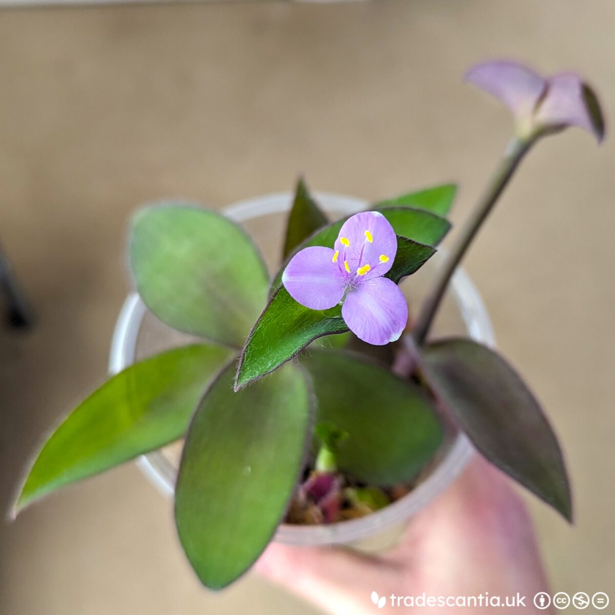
What's the z-distance of the spot at pixel (352, 270) from the camera? Measure in mm. Number only.
148
What's the z-distance of the purple underside of leaf located at (498, 416) from the camera? Measure in mm. Number only.
196
What's the z-distance of the tradescantia plant located at (328, 388) from the camera? Measure in mm. Number only.
200
What's the z-distance of the green leaf located at (240, 471) from the camera? Measure in mm. Number only.
181
What's the z-distance of the long flowering stem from the camera? Measure in mm. Number only.
195
